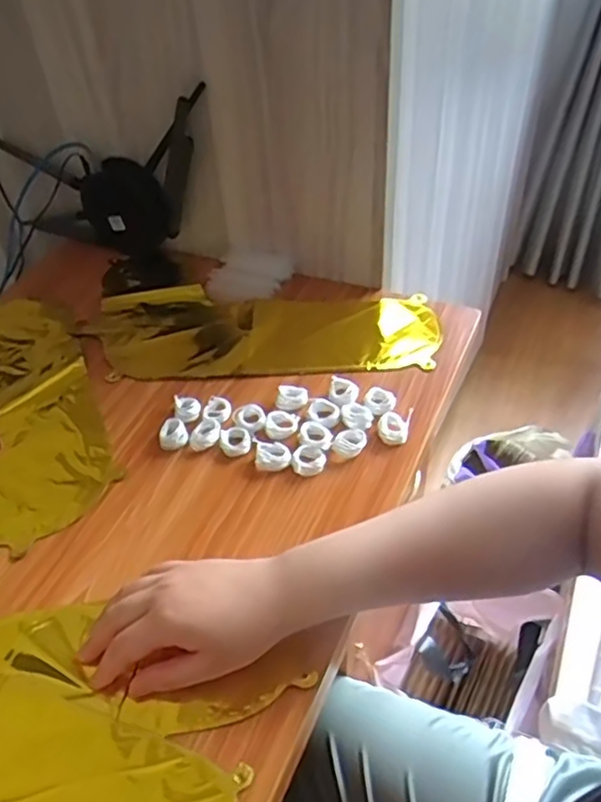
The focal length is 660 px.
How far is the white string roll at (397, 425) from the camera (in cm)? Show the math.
Opposite edges: (393, 410), (393, 446)
True span ≈ 3.4 cm
Span in pixels = 446 − 410 = 36 px
Distance from the camera = focal length × true span ÷ span in pixels = 660 × 3.4 ÷ 36 = 62.3 cm
